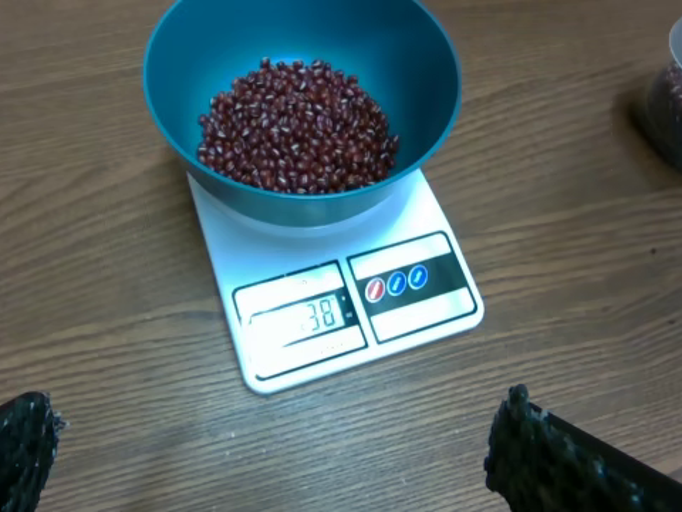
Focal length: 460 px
Right now, the display seen at [301, 316] is 17.8 cm from the gripper tips.
